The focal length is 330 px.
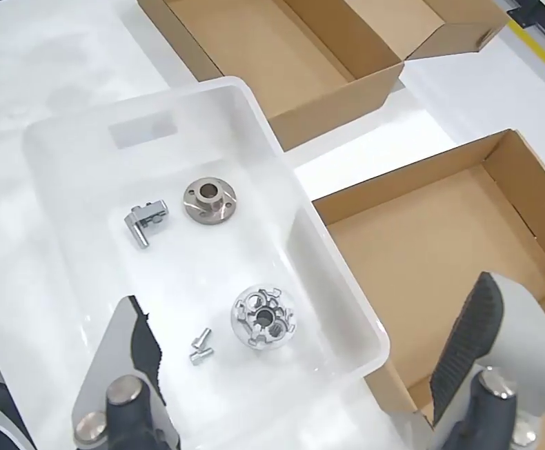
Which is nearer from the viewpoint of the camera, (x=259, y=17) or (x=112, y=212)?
(x=112, y=212)

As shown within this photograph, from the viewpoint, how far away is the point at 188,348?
317 mm

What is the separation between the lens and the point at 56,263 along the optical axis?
0.342m

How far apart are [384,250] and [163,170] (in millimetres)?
265

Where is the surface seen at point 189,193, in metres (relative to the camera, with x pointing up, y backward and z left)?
(0.030, -0.373, 0.089)

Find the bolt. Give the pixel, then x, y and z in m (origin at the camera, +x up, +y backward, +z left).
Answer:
[201, 339], at (-0.111, -0.319, 0.068)

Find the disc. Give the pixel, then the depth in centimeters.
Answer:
[264,319], 29.8 centimeters

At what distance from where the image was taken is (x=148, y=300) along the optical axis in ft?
1.094

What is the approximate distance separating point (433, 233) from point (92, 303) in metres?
0.375

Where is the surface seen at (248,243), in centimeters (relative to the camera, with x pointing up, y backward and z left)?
(-2.4, -36.6, 2.7)

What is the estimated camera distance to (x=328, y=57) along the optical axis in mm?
497

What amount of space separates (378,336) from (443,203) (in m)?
0.242

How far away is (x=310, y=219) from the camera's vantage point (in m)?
0.281

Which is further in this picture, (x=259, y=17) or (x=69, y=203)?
(x=259, y=17)

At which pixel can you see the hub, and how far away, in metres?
(210,202), 0.364 metres

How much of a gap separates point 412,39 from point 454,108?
99.7cm

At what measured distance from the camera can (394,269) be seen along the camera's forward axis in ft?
1.206

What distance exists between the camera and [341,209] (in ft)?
1.221

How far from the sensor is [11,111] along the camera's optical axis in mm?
412

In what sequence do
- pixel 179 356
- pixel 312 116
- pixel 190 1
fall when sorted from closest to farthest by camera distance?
pixel 179 356, pixel 312 116, pixel 190 1

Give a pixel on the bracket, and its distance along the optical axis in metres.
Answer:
(143, 221), 0.360 metres
